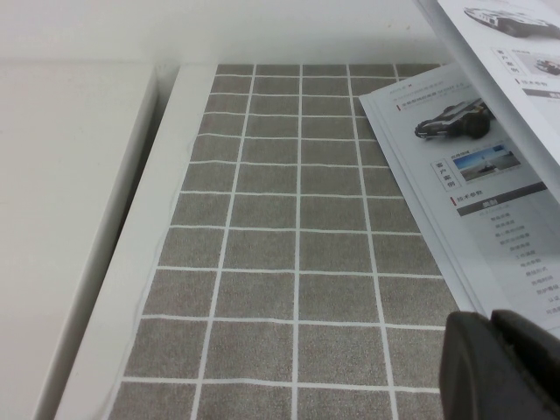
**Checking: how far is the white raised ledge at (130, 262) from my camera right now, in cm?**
37.0 centimeters.

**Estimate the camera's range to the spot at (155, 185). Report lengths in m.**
0.438 meters.

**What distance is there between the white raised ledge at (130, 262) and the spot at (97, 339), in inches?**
2.5 inches.

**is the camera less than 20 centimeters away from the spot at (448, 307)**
No.

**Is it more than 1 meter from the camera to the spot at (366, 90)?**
No.

